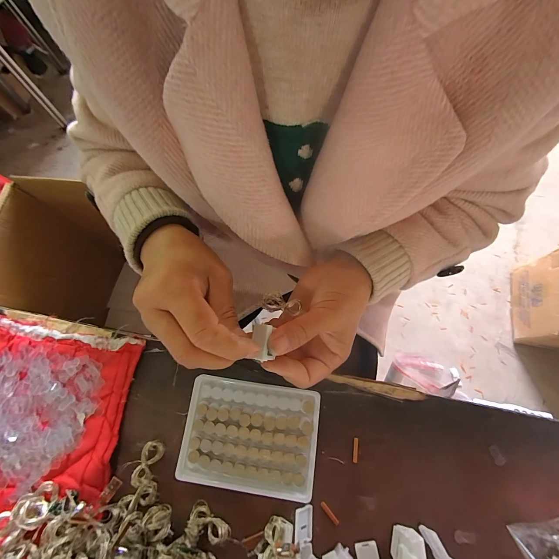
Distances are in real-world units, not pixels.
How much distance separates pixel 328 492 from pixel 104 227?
1.077 metres

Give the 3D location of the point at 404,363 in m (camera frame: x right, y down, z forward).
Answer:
(0.286, 0.191, 0.637)

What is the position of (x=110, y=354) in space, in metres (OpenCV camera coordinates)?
(-0.191, 0.084, 0.316)

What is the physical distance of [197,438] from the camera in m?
0.275

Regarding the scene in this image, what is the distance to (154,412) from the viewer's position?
0.302 meters

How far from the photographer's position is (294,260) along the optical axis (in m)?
0.267

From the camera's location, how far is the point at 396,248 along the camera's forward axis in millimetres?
269

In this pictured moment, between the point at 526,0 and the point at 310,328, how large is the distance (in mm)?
225

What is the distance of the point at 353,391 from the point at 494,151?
9.49 inches

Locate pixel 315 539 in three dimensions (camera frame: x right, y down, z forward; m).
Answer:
(0.033, 0.239, 0.257)

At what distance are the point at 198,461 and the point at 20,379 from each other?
22.2 centimetres

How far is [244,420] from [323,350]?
0.366 feet

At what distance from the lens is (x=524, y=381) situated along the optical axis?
930 millimetres

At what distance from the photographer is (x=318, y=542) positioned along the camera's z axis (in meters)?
0.256

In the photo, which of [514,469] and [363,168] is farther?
[514,469]

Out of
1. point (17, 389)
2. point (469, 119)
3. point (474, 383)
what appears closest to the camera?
point (469, 119)

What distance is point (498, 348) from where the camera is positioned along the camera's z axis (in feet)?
3.187

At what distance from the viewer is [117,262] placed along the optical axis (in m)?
1.070

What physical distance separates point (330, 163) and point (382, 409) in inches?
9.72

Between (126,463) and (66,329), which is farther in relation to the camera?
(66,329)

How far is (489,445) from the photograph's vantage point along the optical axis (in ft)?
0.912

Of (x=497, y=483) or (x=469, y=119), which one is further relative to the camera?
(x=497, y=483)

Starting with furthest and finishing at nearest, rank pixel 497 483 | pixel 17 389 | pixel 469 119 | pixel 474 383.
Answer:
pixel 474 383, pixel 17 389, pixel 497 483, pixel 469 119
